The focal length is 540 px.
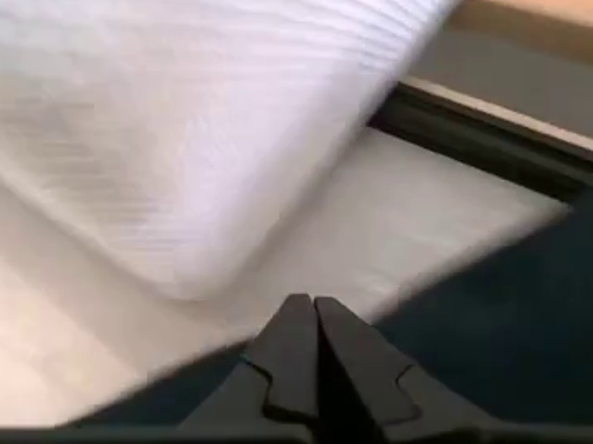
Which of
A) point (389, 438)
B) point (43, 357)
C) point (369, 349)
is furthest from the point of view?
point (43, 357)

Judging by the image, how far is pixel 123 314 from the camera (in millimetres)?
244

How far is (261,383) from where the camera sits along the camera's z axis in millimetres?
68

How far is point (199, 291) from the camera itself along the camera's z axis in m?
0.245

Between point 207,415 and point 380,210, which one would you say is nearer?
point 207,415

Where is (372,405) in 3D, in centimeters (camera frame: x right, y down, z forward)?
(0.9, 2.2, 6.5)

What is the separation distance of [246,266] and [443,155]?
0.120 metres

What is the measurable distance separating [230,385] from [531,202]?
0.241 meters

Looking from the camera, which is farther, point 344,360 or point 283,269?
point 283,269

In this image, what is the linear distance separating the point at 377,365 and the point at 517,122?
24.2 centimetres

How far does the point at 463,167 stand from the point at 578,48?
0.095 m

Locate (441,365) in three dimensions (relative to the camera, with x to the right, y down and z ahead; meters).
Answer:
(0.051, 0.051, 0.193)

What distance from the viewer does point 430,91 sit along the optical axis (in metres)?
0.294

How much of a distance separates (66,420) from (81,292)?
59 mm

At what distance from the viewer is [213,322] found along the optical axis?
0.242 metres

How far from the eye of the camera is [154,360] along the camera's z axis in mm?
232

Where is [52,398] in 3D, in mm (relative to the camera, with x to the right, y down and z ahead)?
(-106, 77, 224)

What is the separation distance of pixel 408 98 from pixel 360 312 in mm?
122

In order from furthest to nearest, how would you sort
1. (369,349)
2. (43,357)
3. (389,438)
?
1. (43,357)
2. (369,349)
3. (389,438)

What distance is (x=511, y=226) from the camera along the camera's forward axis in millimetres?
266

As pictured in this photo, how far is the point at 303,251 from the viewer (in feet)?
0.855

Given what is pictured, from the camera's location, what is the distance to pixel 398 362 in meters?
0.076

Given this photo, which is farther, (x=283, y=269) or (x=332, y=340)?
(x=283, y=269)
